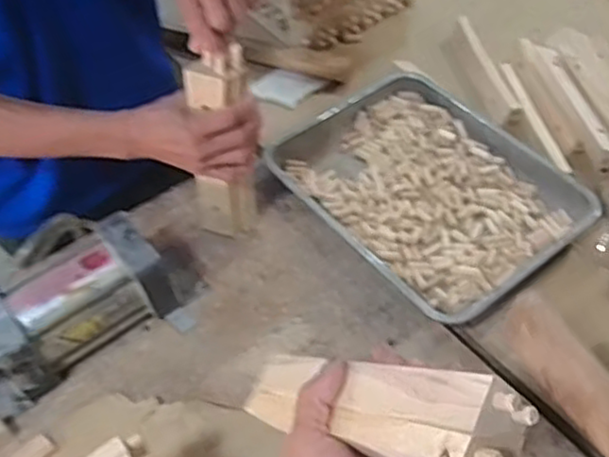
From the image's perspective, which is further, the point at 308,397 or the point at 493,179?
the point at 493,179

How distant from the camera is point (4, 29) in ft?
2.602

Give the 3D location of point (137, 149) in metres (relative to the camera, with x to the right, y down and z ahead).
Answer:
(-0.179, -0.087, 0.795)

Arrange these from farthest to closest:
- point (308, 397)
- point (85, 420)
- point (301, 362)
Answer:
point (85, 420), point (301, 362), point (308, 397)

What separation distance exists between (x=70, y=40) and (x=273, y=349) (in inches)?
16.83

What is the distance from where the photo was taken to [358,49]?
3.794 feet

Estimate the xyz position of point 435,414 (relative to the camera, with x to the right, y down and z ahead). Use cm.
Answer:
(7.7, 10.9, 39.3)

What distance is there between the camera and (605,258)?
0.827 m

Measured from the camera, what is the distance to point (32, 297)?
30.38 inches

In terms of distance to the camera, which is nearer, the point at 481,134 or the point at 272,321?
the point at 272,321

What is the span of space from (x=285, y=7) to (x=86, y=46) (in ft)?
1.209

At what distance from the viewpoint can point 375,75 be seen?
1092 mm

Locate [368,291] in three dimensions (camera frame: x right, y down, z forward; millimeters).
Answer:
(80, 76, 833)

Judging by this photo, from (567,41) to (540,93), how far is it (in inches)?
4.32

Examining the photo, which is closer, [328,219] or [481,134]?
[328,219]

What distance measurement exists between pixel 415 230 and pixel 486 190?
0.121 metres

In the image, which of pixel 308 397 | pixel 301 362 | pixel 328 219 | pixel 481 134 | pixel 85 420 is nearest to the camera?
pixel 308 397

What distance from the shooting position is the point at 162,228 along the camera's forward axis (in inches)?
37.51

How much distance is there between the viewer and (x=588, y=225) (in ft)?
2.829

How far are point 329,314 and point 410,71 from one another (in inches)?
17.61

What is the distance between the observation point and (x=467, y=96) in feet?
3.484

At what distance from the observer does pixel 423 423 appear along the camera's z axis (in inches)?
15.57

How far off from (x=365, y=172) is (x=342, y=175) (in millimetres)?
33
